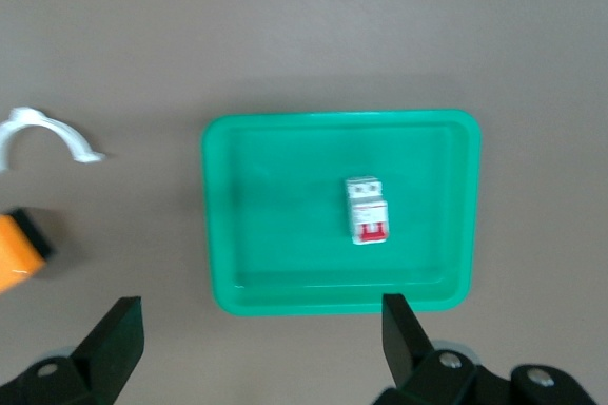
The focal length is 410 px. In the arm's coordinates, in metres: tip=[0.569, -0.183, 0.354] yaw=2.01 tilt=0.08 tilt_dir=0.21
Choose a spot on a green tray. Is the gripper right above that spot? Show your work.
Green tray: at (267, 289)
Going straight down, the gripper lands at: (282, 147)
Offset right in the picture ≈ -0.023 m
Offset up in the picture ≈ -0.194 m
Picture right, in the arm's axes = (cos(yaw), sin(yaw)) = (cos(2.01), sin(2.01)) = (-0.425, 0.905)
Picture up, in the arm's axes = (-sin(yaw), cos(yaw)) = (-0.905, -0.425)
Move = offset right * picture right + offset up * picture up = -0.023 * (-0.425, 0.905) + (-0.194) * (-0.905, -0.425) = (0.185, 0.062) m
New position = tip + move = (0.569, -0.183) + (0.185, 0.062) = (0.754, -0.121) m
Distance to move = sqrt(0.185^2 + 0.062^2) = 0.195 m
Lined up (within 0.02 m)? 0.195 >= 0.02, so no
